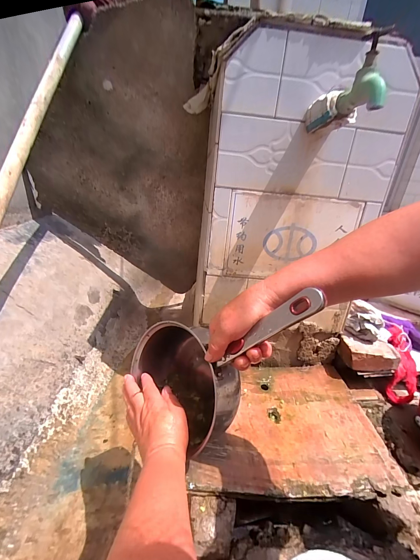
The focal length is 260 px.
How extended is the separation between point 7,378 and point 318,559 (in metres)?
0.696

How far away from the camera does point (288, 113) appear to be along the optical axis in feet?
1.637

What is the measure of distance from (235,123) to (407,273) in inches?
16.21

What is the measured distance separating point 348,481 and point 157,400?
0.389 m

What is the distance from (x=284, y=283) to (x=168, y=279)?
1006mm

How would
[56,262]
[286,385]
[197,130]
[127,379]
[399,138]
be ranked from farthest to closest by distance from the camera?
[56,262]
[197,130]
[286,385]
[399,138]
[127,379]

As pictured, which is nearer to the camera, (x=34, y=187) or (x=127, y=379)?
(x=127, y=379)

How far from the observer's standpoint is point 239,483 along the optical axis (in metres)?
0.443

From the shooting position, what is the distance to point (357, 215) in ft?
1.921

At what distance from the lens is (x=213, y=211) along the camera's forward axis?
0.570 metres

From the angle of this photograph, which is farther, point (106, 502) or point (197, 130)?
point (197, 130)

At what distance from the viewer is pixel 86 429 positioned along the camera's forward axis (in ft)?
2.233

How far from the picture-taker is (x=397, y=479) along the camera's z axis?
46.9 cm

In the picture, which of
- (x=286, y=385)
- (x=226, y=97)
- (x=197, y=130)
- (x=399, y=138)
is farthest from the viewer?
(x=197, y=130)

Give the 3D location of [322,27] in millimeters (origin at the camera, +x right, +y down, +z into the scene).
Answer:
(196, -440, 453)

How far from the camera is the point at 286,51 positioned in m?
0.461

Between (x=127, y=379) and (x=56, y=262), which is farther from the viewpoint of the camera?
(x=56, y=262)

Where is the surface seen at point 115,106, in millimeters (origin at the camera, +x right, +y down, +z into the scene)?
(-314, -577, 868)

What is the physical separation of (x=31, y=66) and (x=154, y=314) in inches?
39.92

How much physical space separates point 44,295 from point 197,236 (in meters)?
0.607

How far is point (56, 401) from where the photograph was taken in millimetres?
690

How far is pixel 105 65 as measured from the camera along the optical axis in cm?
84.4

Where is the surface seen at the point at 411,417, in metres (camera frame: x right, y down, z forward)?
(0.483, 0.329, 0.624)
